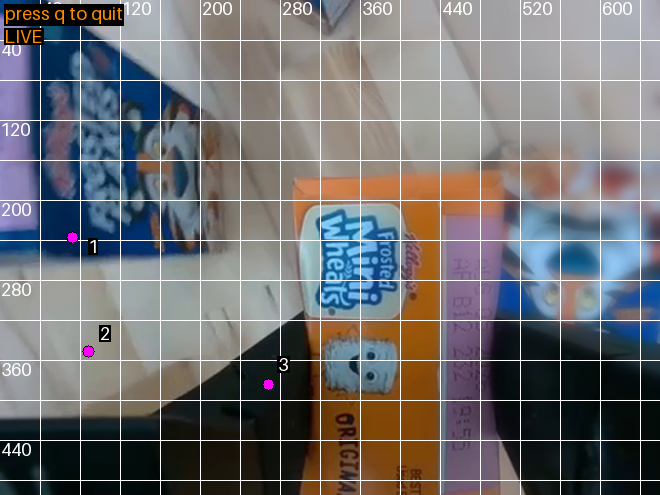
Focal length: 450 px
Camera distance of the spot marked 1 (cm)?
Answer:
13.1
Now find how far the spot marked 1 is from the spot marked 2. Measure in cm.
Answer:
14.4
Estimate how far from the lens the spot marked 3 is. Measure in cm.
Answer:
6.8
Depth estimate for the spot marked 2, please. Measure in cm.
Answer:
24.8
